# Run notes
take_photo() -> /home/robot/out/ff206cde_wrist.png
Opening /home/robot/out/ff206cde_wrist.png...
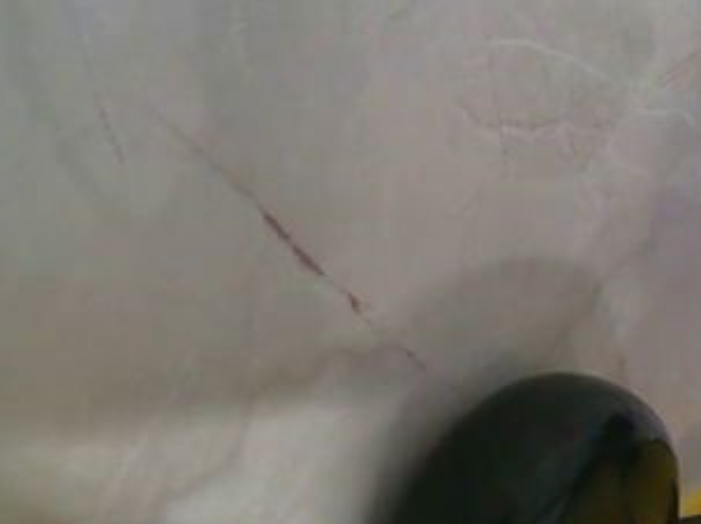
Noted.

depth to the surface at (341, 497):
10.3 centimetres
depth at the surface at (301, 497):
9.9 centimetres
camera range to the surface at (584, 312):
12.8 centimetres
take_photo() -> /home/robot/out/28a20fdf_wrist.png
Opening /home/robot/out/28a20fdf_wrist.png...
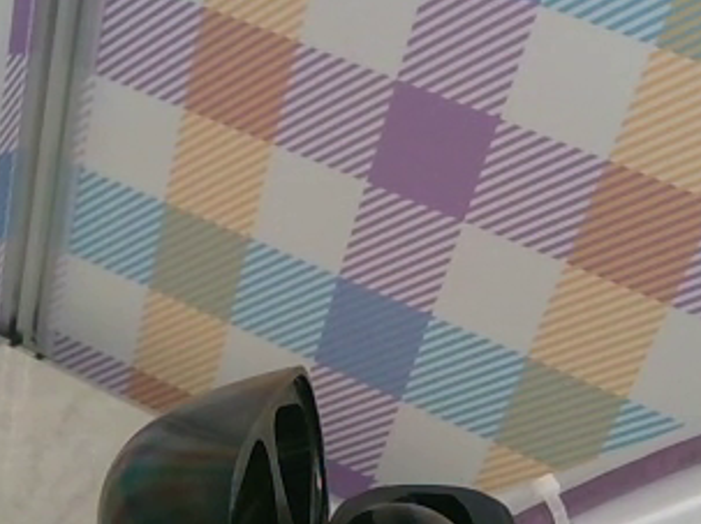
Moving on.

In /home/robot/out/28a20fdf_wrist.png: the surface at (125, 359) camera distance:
90.8 centimetres
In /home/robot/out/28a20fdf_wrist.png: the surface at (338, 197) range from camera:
77.8 centimetres
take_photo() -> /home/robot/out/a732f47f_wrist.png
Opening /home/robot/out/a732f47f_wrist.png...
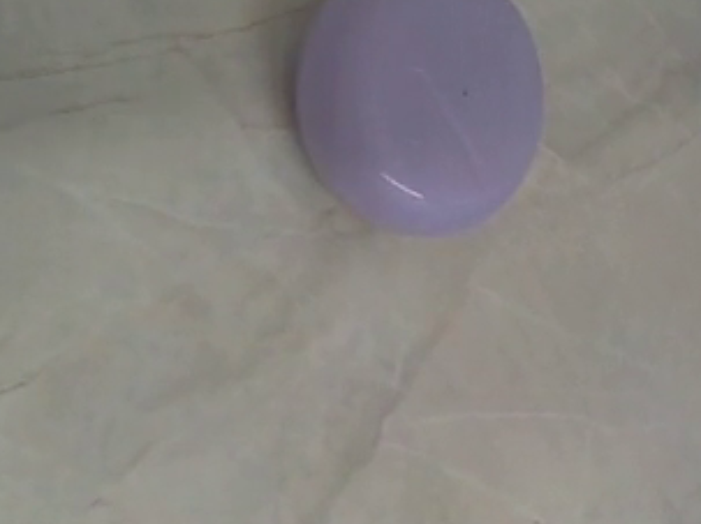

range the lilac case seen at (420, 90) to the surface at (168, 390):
6.6 centimetres
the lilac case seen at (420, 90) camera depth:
15.5 centimetres
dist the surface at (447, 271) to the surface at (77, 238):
7.4 centimetres
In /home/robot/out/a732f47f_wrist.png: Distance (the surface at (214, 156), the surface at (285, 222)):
1.8 centimetres
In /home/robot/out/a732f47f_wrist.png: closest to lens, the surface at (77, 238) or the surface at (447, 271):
The surface at (77, 238)
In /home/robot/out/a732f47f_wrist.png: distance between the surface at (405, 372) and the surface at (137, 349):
5.6 centimetres
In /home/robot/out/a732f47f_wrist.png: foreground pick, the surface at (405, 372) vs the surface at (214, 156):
The surface at (214, 156)
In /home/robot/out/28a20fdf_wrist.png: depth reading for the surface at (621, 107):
67.3 centimetres
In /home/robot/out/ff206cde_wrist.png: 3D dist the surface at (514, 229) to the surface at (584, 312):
2.3 centimetres
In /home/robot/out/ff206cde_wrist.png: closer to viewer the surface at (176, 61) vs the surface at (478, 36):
The surface at (176, 61)
